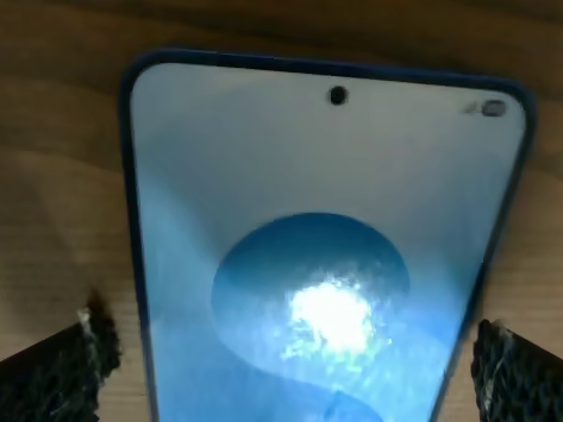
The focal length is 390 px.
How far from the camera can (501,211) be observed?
0.256 feet

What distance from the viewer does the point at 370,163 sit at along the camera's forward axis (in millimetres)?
73

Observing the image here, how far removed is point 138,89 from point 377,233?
0.053 meters

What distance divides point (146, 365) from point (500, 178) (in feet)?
0.302

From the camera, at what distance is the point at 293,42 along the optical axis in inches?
2.80

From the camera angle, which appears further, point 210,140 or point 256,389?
point 256,389

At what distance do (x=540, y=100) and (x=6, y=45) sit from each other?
0.102 meters

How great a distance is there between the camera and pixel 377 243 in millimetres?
80

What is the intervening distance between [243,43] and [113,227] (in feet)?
0.156

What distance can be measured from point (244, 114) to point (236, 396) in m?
0.070

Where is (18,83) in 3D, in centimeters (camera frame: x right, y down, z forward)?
(-4.9, -2.4, 7.3)

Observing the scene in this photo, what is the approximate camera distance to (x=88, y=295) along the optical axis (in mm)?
92

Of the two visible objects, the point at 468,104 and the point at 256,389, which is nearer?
the point at 468,104

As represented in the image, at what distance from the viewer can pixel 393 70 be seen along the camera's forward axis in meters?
0.073

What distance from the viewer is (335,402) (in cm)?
9.9

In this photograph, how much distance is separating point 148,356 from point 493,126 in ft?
0.301

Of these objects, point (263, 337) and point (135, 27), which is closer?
point (135, 27)

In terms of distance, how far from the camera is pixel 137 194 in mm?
76

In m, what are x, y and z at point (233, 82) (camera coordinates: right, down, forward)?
(-0.008, -0.022, 0.067)

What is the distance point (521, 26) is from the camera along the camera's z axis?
0.232 ft

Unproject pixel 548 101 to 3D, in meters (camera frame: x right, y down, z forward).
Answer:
(0.054, -0.022, 0.076)
